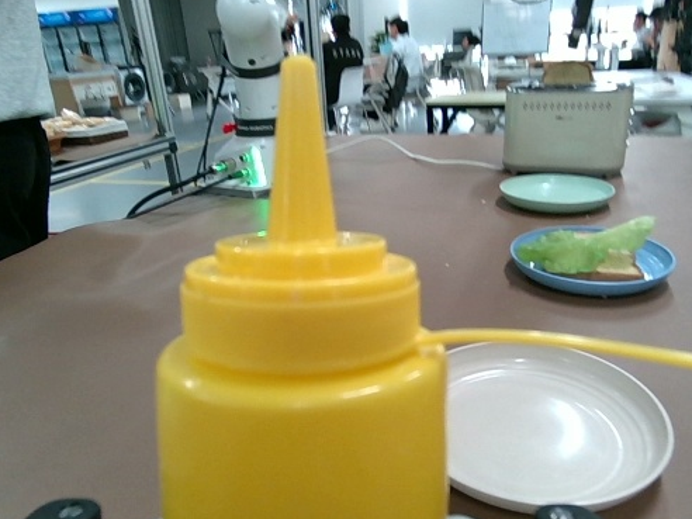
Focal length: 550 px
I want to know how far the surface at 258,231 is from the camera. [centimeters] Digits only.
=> 92.2
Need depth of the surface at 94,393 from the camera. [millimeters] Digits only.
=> 510
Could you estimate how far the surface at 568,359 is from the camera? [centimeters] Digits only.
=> 47.5
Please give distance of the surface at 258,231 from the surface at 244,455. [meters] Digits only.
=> 0.855
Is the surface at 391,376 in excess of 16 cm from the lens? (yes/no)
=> No.
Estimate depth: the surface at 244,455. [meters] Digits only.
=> 0.080
